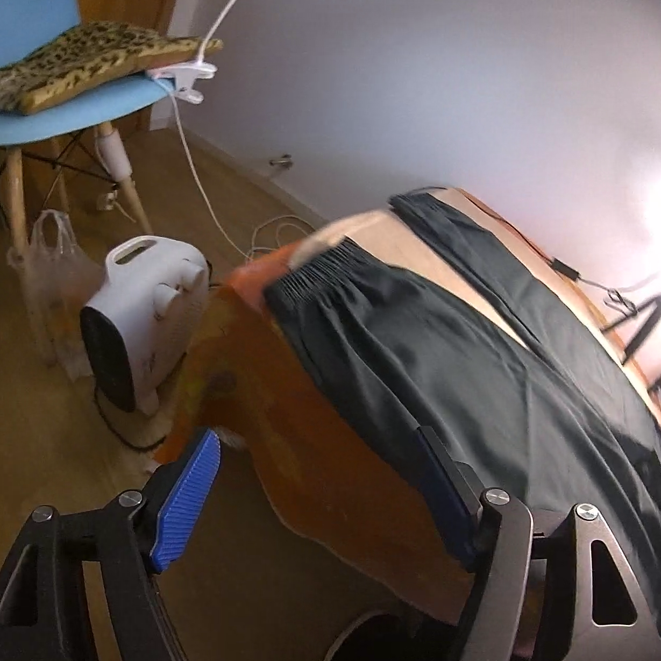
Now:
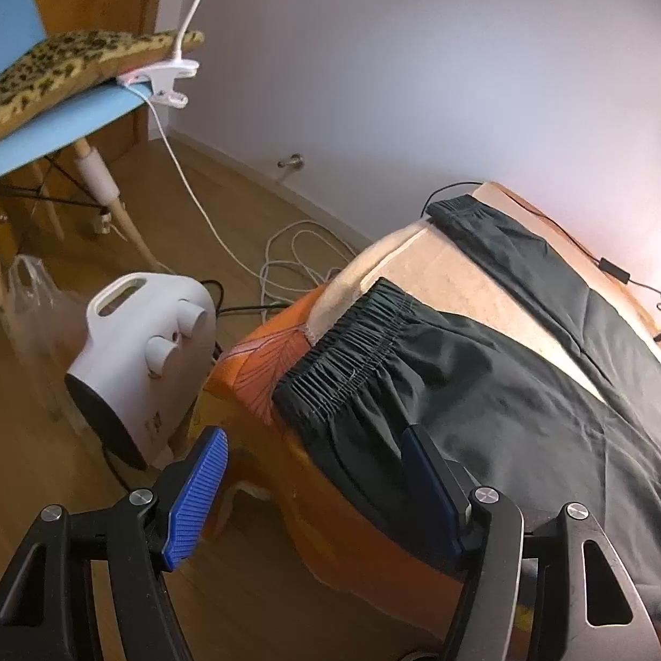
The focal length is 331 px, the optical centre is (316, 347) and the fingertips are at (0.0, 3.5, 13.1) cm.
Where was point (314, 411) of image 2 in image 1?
[290, 301]
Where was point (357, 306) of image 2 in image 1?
[326, 251]
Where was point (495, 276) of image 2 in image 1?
[438, 251]
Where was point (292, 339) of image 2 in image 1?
[278, 267]
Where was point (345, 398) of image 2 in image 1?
[312, 297]
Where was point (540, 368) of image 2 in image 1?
[465, 311]
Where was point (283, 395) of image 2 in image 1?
[270, 290]
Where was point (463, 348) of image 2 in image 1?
[400, 283]
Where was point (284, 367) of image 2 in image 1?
[272, 279]
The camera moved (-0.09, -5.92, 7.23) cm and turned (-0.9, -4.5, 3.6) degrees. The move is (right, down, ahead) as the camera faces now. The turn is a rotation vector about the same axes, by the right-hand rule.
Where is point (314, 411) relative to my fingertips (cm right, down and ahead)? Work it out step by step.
In image 1: (290, 301)
Lens distortion: small
Without the rotation = (290, 301) rotated by (0.9, 4.5, -3.6) degrees = (313, 297)
Parallax in y = 297 - 411 = -114 px
Pixels from centre = 297 - 347 = -50 px
Depth = (focal length * move down - pixels from centre * move ahead) / parallax = (331 * (-5.92) - (-50) * 7.23) / (-114) = (-1959.52 - (-361.5)) / (-114) = -1598.02 / (-114) = 14.0 cm
Right of the camera = (x - centre x) * depth / focal length = (314 - 316) * 14.0 / 331 = -0.1 cm
Down from the camera = (y - centre y) * depth / focal length = (411 - 347) * 14.0 / 331 = 2.7 cm
Offset = (right, down, depth) - fingertips = (-0.1, 2.7, 14.0) - (0.0, 3.5, 13.1) = (-0.1, -0.8, 0.9) cm
Between the fingers? maybe
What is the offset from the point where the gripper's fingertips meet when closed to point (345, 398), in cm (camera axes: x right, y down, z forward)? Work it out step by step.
In image 1: (312, 297)
Lens distortion: small
Without the rotation = (312, 297) rotated by (0.9, 4.5, -3.6) degrees = (335, 291)
Parallax in y = 291 - 398 = -107 px
Pixels from centre = 291 - 347 = -56 px
Depth = (focal length * move down - pixels from centre * move ahead) / parallax = (331 * (-5.92) - (-56) * 7.23) / (-107) = (-1959.52 - (-404.88)) / (-107) = -1554.64 / (-107) = 14.5 cm
Right of the camera = (x - centre x) * depth / focal length = (345 - 316) * 14.5 / 331 = 1.3 cm
Down from the camera = (y - centre y) * depth / focal length = (398 - 347) * 14.5 / 331 = 2.2 cm
Offset = (right, down, depth) - fingertips = (1.3, 2.2, 14.5) - (0.0, 3.5, 13.1) = (1.3, -1.3, 1.4) cm
Between the fingers? no
